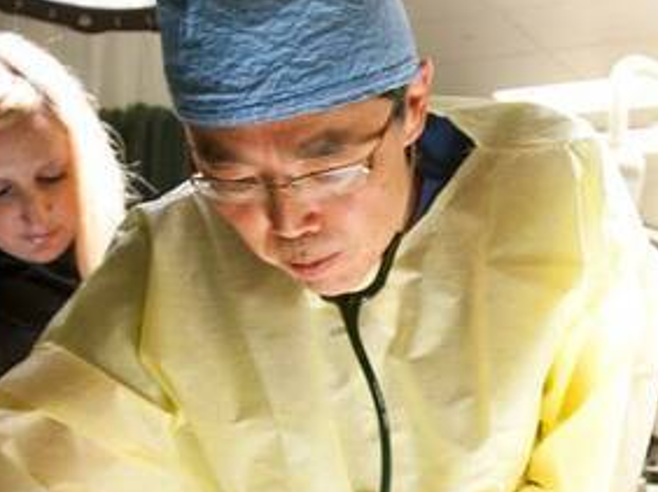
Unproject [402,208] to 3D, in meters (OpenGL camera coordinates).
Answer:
(0.06, 0.03, -0.90)

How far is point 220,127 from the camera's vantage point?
821mm

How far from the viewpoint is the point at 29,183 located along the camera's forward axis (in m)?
1.38

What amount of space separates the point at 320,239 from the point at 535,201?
0.18 m

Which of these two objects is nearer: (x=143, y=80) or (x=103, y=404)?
(x=103, y=404)

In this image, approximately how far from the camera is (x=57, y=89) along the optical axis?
142cm

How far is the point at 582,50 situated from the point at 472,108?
4.54m

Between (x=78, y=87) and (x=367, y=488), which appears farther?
(x=78, y=87)

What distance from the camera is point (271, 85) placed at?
80 cm

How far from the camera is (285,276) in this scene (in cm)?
93

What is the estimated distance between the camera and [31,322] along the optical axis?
1.43 m

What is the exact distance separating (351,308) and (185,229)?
0.51 feet

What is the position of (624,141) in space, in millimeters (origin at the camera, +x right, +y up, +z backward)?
(579, 208, -2380)

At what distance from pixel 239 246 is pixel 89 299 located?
129mm

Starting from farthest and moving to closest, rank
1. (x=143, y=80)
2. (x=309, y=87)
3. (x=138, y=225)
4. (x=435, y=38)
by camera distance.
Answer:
1. (x=435, y=38)
2. (x=143, y=80)
3. (x=138, y=225)
4. (x=309, y=87)

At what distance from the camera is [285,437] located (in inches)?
35.7

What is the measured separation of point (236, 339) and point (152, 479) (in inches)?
5.1

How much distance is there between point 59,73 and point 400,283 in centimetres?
72

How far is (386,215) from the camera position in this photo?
2.86ft

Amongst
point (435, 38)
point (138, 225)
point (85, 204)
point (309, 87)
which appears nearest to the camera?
point (309, 87)

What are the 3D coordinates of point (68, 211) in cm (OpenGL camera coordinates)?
(-32, 4, -141)

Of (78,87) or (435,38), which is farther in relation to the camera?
(435,38)

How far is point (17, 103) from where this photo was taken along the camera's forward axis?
135 centimetres
